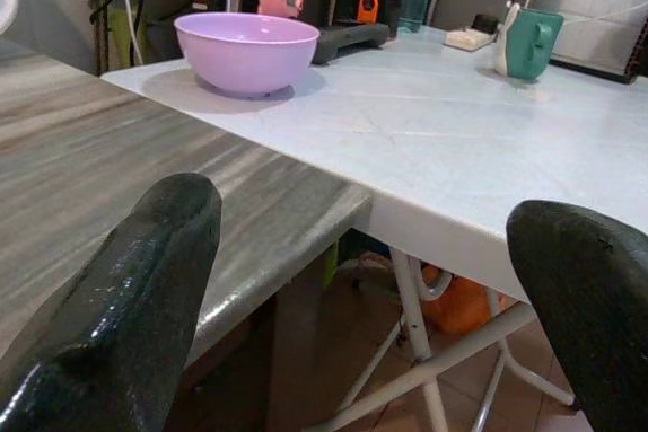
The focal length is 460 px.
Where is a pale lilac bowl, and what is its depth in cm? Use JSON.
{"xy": [244, 53], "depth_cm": 41.8}
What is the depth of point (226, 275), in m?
0.227
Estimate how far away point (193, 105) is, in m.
0.433
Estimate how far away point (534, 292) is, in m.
0.092
